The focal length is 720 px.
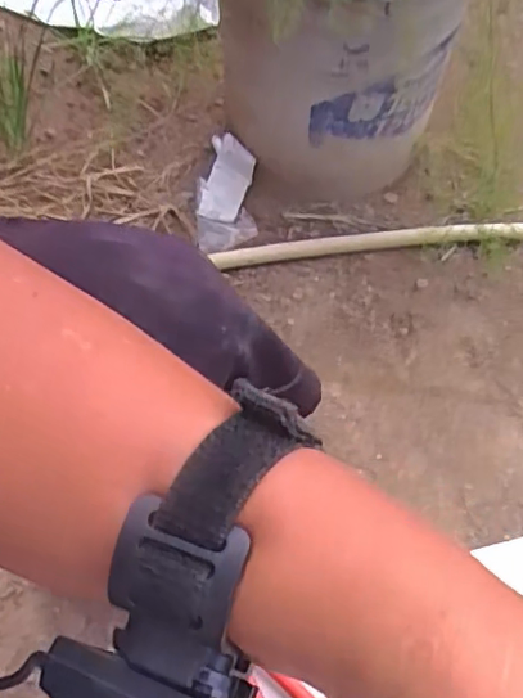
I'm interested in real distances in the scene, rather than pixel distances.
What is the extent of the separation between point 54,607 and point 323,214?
0.565 metres

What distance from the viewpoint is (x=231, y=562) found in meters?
0.188

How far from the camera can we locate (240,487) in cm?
19.2

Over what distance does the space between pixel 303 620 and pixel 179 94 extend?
101.8cm

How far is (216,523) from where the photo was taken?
0.615ft

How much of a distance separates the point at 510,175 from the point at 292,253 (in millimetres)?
304

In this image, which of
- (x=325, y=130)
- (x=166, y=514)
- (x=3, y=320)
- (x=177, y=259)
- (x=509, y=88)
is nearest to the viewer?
(x=166, y=514)

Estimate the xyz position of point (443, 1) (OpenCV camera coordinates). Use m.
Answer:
(0.174, -0.327, 0.698)

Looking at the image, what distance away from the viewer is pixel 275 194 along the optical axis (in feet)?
3.185

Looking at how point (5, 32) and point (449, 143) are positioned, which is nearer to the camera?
point (449, 143)

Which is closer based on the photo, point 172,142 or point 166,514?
point 166,514

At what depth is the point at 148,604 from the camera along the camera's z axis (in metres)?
0.191

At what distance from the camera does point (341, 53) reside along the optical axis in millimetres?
753

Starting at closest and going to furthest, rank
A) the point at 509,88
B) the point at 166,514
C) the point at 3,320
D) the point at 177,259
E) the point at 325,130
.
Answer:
the point at 166,514
the point at 3,320
the point at 177,259
the point at 325,130
the point at 509,88

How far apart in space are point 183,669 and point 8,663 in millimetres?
588

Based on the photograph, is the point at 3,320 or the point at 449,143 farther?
the point at 449,143

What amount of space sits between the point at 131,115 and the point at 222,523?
3.127 feet

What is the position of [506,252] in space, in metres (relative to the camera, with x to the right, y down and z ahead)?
(0.308, -0.119, 0.902)

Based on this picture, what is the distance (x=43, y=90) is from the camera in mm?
1048

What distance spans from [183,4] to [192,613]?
105.9cm

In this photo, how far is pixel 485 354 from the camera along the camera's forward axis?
85.8cm

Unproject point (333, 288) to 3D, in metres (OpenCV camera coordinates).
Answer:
(0.090, -0.073, 0.896)

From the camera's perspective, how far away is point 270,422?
207 millimetres
